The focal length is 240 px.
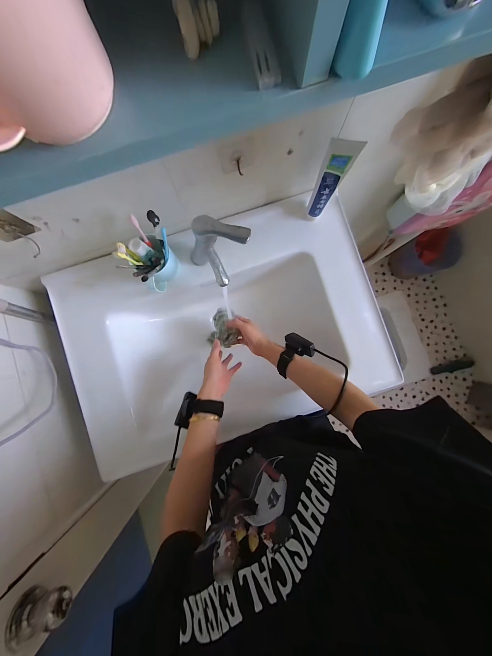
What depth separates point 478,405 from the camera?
129.0 centimetres

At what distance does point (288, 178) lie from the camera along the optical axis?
0.482m

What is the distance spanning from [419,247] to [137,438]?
4.692 feet

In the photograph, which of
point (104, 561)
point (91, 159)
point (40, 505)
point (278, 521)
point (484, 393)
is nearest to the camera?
point (91, 159)

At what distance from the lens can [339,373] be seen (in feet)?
1.655

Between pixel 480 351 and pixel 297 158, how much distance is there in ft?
6.261

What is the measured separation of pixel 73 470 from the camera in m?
0.551

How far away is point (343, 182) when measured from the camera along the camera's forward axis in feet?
2.149

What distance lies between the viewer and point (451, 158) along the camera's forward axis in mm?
282

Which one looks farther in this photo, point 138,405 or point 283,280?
point 283,280

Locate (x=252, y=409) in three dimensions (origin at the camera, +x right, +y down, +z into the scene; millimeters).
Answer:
(17, 224, 663)

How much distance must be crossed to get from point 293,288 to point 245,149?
1.089 feet

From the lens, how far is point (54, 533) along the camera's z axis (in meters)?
0.480

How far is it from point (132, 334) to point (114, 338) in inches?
1.70

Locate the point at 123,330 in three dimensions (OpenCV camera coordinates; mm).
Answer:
(-295, 5, 580)

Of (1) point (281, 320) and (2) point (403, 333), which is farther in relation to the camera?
(2) point (403, 333)

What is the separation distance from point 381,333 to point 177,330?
51.6 centimetres

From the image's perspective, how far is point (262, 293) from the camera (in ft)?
2.254

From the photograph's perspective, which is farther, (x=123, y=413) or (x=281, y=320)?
(x=281, y=320)

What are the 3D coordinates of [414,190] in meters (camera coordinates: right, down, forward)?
(0.228, -0.185, 0.324)

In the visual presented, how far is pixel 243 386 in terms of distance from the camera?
26.98 inches

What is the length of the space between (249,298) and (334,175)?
1.203ft

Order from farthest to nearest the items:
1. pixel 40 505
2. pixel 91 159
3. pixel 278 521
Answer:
pixel 40 505
pixel 278 521
pixel 91 159
